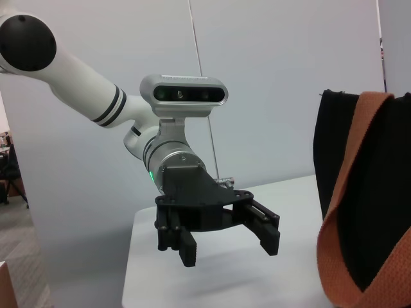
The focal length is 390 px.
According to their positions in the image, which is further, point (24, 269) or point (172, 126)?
point (24, 269)

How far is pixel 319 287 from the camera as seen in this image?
41.4 cm

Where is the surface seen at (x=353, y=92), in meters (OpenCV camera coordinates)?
(0.321, -0.139, 0.876)

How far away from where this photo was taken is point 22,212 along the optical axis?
3716 mm

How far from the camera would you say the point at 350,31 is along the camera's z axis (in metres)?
0.853

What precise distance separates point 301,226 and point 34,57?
1.386 ft

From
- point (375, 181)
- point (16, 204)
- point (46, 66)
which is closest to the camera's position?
point (375, 181)

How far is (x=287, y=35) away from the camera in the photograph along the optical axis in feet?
2.716

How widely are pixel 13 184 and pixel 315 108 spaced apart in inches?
146.42

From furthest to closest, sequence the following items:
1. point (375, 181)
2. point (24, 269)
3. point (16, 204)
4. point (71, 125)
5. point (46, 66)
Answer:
point (16, 204) → point (24, 269) → point (71, 125) → point (46, 66) → point (375, 181)

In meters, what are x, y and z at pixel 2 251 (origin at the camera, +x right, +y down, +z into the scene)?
(-1.452, 0.676, 2.747)

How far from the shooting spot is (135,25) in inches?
30.20

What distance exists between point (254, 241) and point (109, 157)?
378 millimetres

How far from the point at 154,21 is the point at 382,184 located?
62.4 centimetres

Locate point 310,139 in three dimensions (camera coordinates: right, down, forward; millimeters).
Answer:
(227, -36, 873)

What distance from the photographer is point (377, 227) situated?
0.263m

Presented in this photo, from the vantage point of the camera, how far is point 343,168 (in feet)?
0.943

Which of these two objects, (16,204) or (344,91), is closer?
(344,91)

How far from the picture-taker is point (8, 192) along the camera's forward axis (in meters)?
4.004

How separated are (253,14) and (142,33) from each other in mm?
231

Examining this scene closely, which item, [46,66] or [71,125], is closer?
[46,66]

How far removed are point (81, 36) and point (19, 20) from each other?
13.33 inches

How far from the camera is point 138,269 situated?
51.9 centimetres
